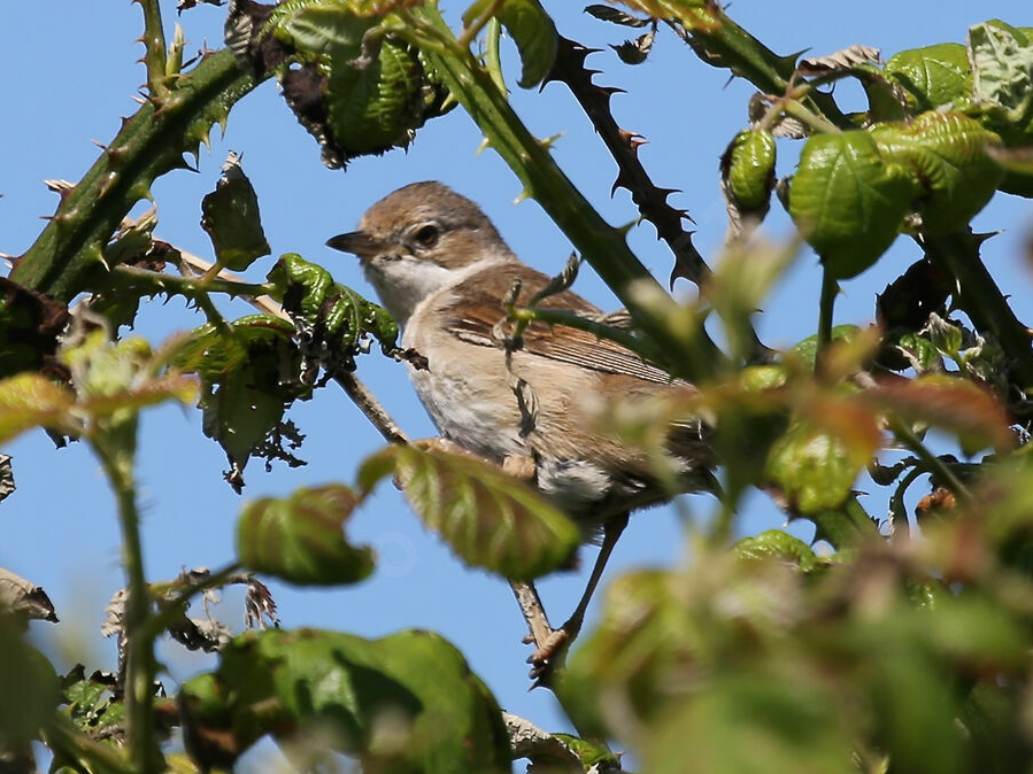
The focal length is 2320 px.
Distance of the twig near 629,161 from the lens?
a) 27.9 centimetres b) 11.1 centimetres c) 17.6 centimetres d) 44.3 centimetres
d) 44.3 centimetres

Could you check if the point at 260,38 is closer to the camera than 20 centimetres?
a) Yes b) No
b) No

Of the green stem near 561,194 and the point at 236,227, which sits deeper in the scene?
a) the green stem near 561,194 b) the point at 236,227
b) the point at 236,227

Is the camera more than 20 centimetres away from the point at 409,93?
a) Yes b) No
a) Yes

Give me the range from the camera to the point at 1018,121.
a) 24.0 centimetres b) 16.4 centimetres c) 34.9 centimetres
c) 34.9 centimetres

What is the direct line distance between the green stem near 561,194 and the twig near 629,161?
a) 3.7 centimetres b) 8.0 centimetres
b) 8.0 centimetres

